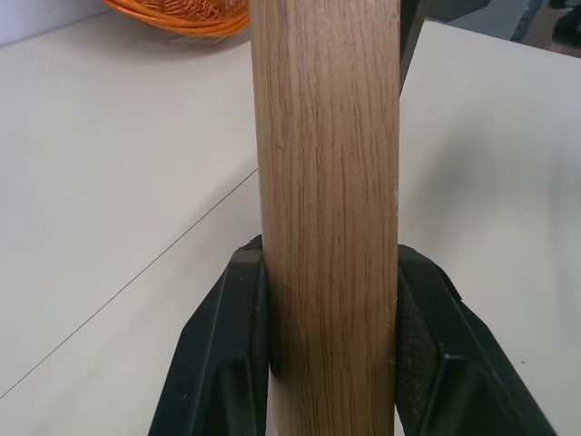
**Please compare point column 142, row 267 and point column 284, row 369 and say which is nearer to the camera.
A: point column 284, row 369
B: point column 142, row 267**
A

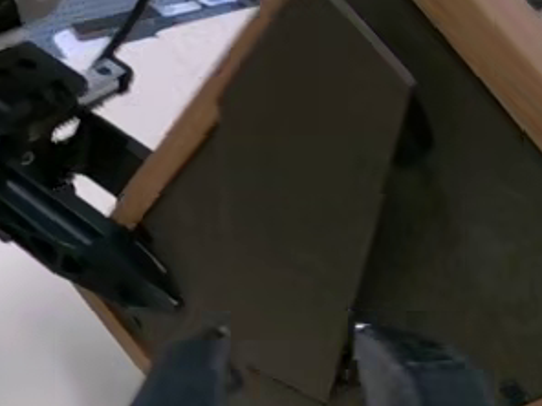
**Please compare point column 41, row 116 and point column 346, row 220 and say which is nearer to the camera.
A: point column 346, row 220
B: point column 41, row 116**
A

